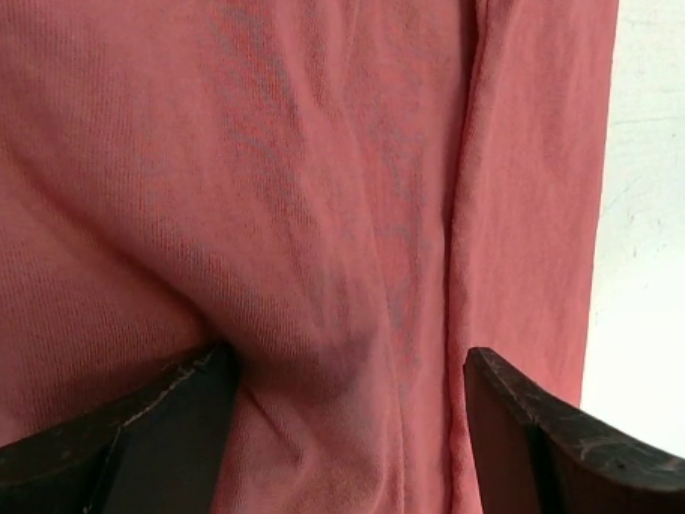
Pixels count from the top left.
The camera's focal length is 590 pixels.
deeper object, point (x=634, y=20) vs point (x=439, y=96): point (x=634, y=20)
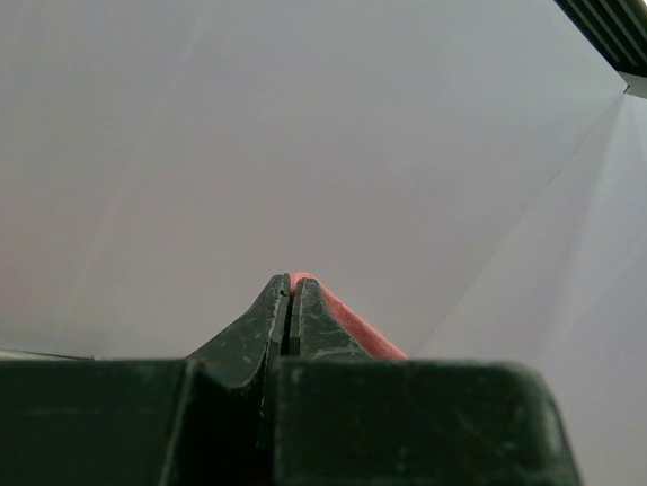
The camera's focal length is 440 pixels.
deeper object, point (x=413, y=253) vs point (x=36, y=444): point (x=413, y=253)
